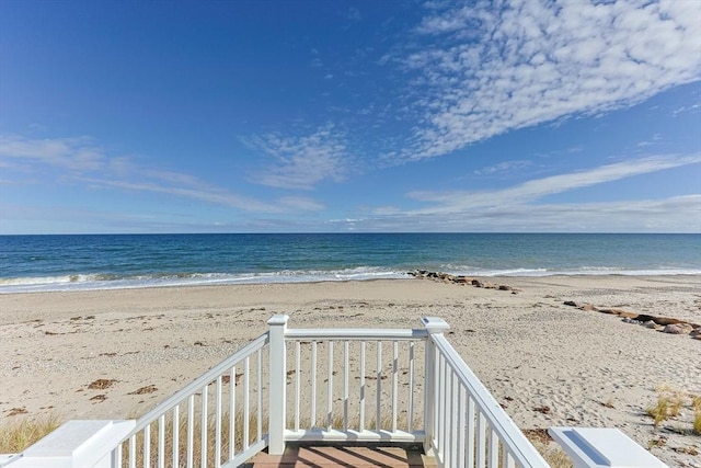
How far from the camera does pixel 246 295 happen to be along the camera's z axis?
1405 centimetres

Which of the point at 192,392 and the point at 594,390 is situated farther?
the point at 594,390

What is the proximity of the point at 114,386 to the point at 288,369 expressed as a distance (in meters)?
2.91

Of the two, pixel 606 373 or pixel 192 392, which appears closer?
pixel 192 392

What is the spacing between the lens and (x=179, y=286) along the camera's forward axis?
54.8 ft

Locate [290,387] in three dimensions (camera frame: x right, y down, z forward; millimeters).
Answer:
(-986, 2532, 5480)

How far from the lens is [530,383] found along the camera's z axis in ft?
18.1

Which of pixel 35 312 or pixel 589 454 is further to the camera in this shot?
pixel 35 312

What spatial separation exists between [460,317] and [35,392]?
963cm

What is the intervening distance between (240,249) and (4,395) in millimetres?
37202

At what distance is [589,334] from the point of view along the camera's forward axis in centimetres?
809

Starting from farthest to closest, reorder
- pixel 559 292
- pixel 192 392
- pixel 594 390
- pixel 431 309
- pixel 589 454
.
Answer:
pixel 559 292 > pixel 431 309 > pixel 594 390 > pixel 192 392 > pixel 589 454

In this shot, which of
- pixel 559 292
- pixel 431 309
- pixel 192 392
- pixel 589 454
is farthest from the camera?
pixel 559 292

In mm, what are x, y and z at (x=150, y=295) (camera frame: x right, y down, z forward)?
(-8549, 2623, 14195)

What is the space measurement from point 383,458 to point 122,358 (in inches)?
253

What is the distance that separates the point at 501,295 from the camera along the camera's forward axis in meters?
13.7

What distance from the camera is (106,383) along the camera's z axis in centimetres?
576

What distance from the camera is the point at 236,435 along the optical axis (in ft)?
12.4

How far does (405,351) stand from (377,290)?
796cm

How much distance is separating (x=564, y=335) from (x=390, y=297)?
20.9ft

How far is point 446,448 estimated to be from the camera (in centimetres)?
249

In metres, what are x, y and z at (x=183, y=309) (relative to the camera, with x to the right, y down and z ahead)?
(-5.70, 2.58, 11.34)

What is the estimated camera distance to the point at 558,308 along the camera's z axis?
36.3 ft
